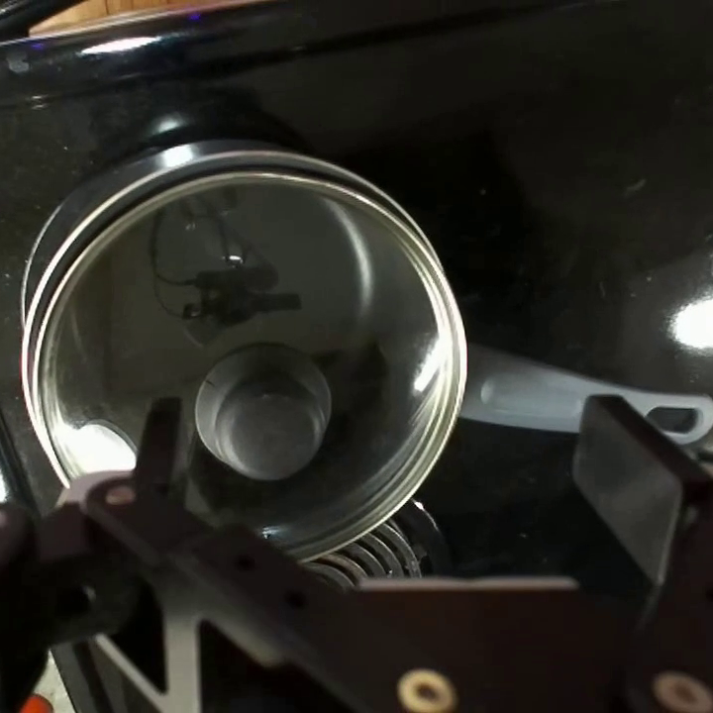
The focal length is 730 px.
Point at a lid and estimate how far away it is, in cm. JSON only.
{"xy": [253, 300], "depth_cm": 40.2}
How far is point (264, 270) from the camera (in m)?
0.395
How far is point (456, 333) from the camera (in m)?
0.325
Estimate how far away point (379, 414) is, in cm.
38.5
